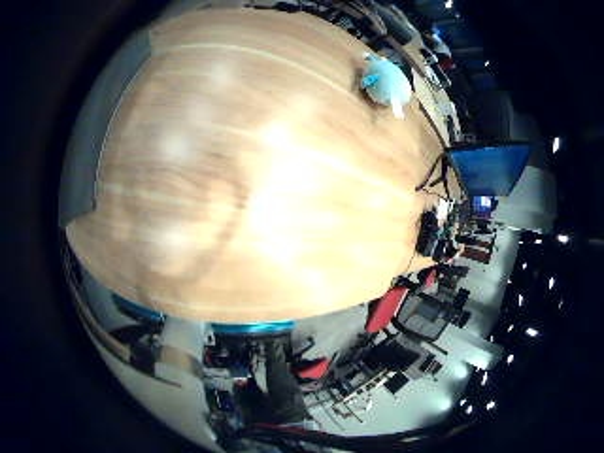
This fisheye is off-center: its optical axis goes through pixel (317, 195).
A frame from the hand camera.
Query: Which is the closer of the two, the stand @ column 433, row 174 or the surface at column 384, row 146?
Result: The surface at column 384, row 146.
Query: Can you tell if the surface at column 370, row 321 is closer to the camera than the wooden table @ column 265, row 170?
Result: No.
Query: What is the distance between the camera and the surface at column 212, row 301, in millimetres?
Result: 166 mm.
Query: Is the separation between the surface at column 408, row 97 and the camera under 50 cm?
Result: Yes.
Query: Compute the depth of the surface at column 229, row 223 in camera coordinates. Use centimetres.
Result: 17.4 cm.
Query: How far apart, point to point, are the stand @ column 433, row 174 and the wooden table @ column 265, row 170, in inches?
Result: 30.3 in.
